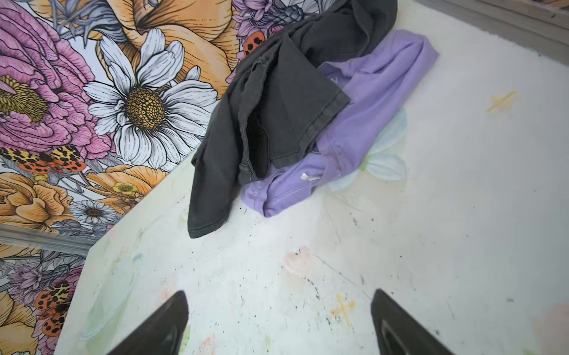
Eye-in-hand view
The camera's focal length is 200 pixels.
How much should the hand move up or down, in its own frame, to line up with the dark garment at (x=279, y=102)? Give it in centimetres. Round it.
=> up 6 centimetres
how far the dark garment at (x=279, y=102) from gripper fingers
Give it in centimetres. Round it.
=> roughly 23 centimetres
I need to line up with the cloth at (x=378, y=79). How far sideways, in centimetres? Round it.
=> right 11 centimetres
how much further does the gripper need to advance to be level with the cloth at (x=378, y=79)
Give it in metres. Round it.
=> roughly 0.19 metres
